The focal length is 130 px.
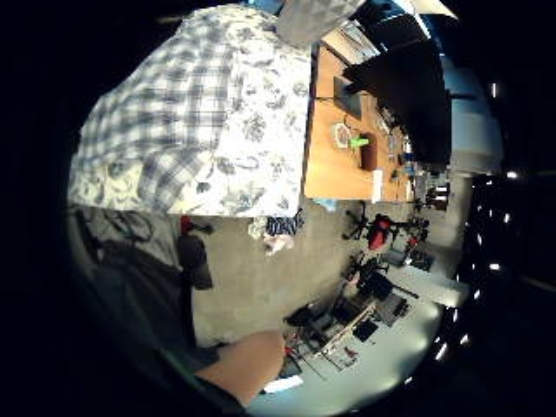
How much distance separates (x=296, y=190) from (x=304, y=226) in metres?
1.17

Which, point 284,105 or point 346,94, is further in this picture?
point 346,94

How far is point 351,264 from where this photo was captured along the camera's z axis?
2.20 m

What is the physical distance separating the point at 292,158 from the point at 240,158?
15.3cm

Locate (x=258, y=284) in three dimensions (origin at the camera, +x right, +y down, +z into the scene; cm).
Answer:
(-25.6, 106.1, 129.8)

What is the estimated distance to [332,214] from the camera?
1687 mm

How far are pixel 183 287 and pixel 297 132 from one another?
0.69 m

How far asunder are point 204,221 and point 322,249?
1.49m

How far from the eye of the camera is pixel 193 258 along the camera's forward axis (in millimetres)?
392

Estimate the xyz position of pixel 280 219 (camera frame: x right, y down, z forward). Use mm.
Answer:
(-2, 275, 1208)

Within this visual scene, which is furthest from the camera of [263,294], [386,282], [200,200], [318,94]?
[386,282]

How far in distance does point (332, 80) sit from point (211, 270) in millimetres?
1654

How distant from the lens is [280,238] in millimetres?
1220

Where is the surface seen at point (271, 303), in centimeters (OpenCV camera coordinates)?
(-11.8, 150.8, 143.3)

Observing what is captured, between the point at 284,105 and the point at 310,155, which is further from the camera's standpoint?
the point at 310,155

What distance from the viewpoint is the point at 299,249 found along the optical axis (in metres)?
1.50

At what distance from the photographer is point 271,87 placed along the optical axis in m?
0.33

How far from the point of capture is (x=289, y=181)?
39.6 cm

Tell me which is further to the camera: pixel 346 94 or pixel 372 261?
pixel 372 261

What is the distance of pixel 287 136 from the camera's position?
0.37 m

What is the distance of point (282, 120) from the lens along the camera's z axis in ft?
1.17

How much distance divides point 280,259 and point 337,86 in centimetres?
157.7

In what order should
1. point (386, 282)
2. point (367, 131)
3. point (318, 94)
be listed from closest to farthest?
point (318, 94), point (367, 131), point (386, 282)
